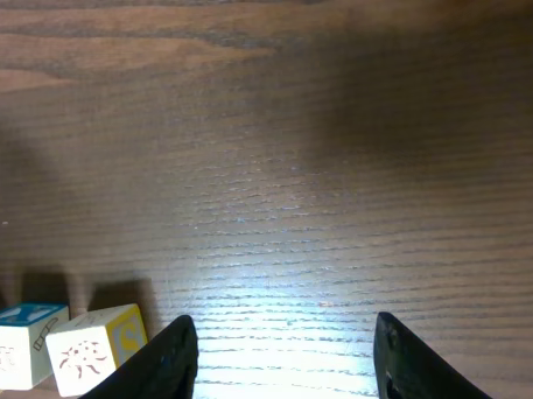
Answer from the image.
### Is the pale block at (8, 334) positioned to the left or right of the gripper in this frame? Format: JSON
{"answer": "left"}

### Can you tell how far the pale block at (8, 334) is from the camera? Use centimeters. Format: JSON
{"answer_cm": 17.3}

